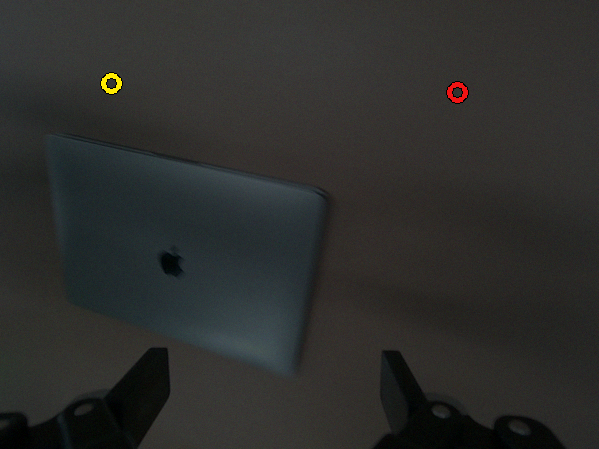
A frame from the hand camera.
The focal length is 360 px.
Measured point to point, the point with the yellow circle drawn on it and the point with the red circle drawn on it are 319mm apart.
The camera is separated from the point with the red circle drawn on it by 278mm.
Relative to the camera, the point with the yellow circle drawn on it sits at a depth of 354mm.
